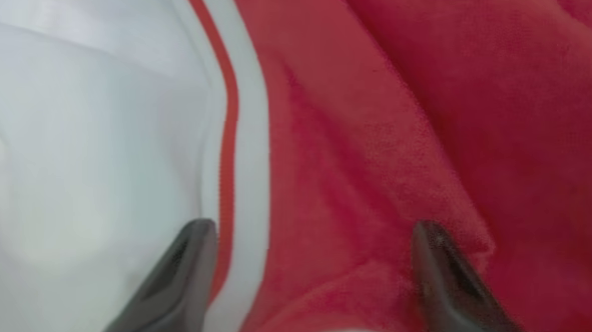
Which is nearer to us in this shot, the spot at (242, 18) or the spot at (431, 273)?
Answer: The spot at (431, 273)
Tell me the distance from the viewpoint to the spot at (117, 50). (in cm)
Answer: 13.4 centimetres
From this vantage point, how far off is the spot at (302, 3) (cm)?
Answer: 11.6 centimetres
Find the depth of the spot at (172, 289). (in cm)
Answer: 8.4 centimetres
